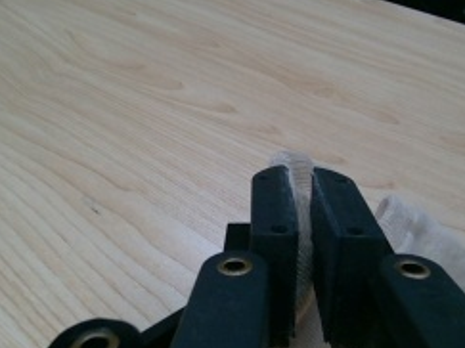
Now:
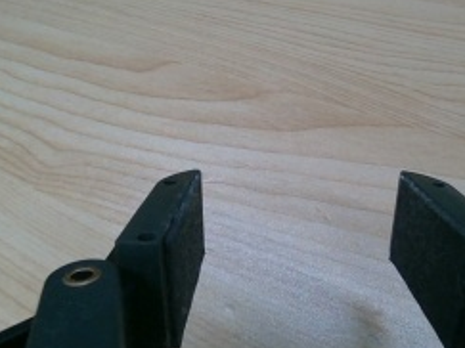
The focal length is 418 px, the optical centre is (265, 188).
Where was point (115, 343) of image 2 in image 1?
on the gripper
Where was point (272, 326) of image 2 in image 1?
out of view
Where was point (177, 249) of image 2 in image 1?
on the gripper
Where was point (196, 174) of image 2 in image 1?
on the gripper
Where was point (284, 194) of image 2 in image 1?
out of view
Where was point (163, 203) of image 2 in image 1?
on the gripper
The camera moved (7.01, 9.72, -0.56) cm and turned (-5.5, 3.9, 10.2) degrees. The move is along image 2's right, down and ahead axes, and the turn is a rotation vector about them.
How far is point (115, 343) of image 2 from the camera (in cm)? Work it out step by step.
Match in image 1: it moves with the camera, so can't triangulate
Depth: about 5.4 cm
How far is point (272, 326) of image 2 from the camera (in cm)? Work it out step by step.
Match in image 1: out of view, so can't triangulate
Depth: about 11.8 cm
